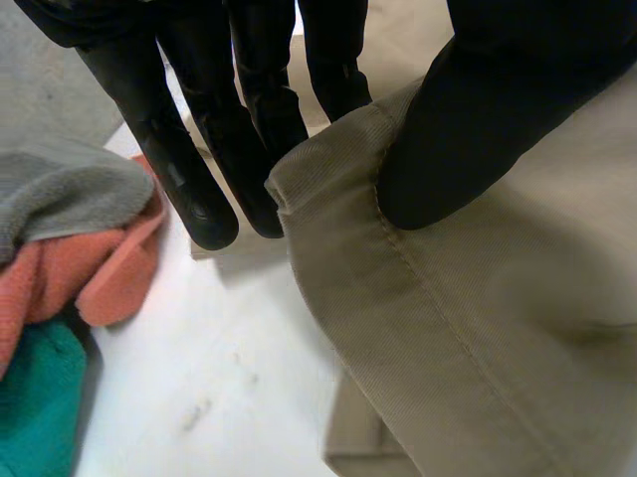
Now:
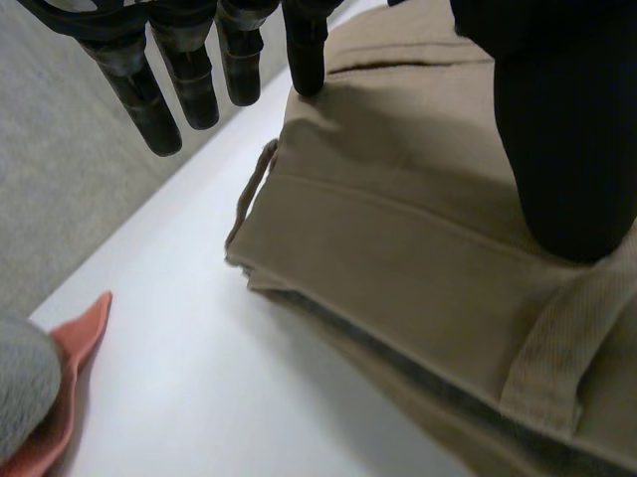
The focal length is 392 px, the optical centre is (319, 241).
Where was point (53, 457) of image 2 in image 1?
[160, 218]
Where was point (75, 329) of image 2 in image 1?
[141, 160]
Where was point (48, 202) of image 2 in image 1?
[87, 67]
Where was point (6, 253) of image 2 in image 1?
[61, 113]
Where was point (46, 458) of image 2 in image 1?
[157, 217]
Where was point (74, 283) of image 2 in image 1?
[119, 138]
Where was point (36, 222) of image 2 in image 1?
[80, 85]
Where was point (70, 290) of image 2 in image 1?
[118, 143]
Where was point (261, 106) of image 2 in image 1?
out of view
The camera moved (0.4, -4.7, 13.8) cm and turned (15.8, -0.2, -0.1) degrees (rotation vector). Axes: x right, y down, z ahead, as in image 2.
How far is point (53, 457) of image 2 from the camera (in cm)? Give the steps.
Same point in image 1: (160, 218)
Lens distortion: small
Without the rotation = (160, 218) rotated by (-15.8, 0.2, 0.1) degrees = (158, 327)
Shift in y = 327 − 457 = -130 px
Pixels from centre = 327 − 241 = 86 px
Depth = (focal length × move down − pixels from centre × move ahead) / shift = (392 × (-4.7) − 86 × 13.8) / (-130) = (-1842.4 − 1186.8) / (-130) = -3029.2 / (-130) = 23.3 cm
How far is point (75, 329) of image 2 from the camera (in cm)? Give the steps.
Same point in image 1: (141, 160)
Lens distortion: small
Without the rotation = (141, 160) rotated by (-15.8, 0.2, 0.1) degrees = (146, 269)
Shift in x = 146 − 75 = 71 px
Pixels from centre = 146 − 319 = -173 px
Depth = (focal length × move right − pixels from centre × move ahead) / shift = (392 × 0.4 − (-173) × 13.8) / 71 = (156.8 − (-2387.4)) / 71 = 2544.2 / 71 = 35.8 cm
